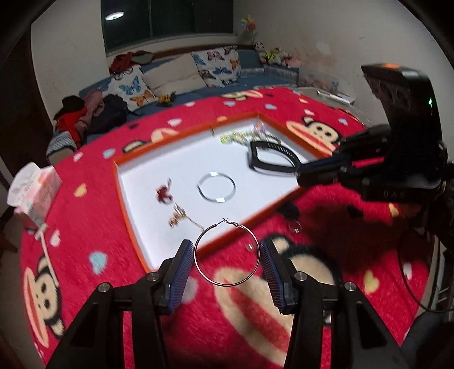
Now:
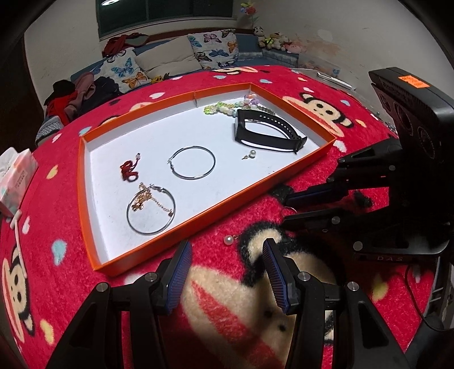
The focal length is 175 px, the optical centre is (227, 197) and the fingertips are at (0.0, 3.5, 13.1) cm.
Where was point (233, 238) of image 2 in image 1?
[253, 246]
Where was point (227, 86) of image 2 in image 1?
[239, 117]
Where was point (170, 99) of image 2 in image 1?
[190, 130]
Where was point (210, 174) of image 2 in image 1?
[232, 198]
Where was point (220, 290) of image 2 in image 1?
[245, 285]
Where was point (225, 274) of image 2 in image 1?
[248, 272]
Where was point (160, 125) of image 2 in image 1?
[184, 153]
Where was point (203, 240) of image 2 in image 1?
[230, 248]
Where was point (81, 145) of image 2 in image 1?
[114, 168]
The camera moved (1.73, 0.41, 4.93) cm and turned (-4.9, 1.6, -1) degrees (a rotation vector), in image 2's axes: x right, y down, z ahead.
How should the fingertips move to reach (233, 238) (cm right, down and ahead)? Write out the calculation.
Same point in image 1: (253, 246)
Lens distortion: small
With the camera's turn undone = (253, 246) rotated by (4.9, -1.6, 1) degrees = (247, 230)
Shift in x = 247 − 233 = 14 px
Pixels from centre = 247 − 227 = 20 px
Depth = (focal length × move right − pixels from centre × move ahead) / shift = (175 × 1.73 − 20 × 4.93) / 14 = (302.75 − 98.6) / 14 = 204.15 / 14 = 14.6 cm
Right of the camera = (x − centre x) × depth / focal length = (233 − 227) × 14.6 / 175 = 0.5 cm
Down from the camera = (y − centre y) × depth / focal length = (238 − 197) × 14.6 / 175 = 3.4 cm
From the fingertips = (right, down, depth) − fingertips = (0.5, 3.4, 14.6) − (0.0, 3.5, 13.1) = (0.5, -0.1, 1.5) cm
Would closing now pinch that exact spot? maybe
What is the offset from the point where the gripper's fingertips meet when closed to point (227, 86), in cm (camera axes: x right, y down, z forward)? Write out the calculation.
Same point in image 1: (239, 117)
Lens distortion: too large to triangulate
Estimated depth ≈ 25.6 cm
Right of the camera ≈ 0.0 cm
Down from the camera ≈ -19.1 cm
From the fingertips = (right, down, depth) − fingertips = (0.0, -19.1, 25.6) − (0.0, 3.5, 13.1) = (0.0, -22.6, 12.5) cm
Would closing now pinch that exact spot? no
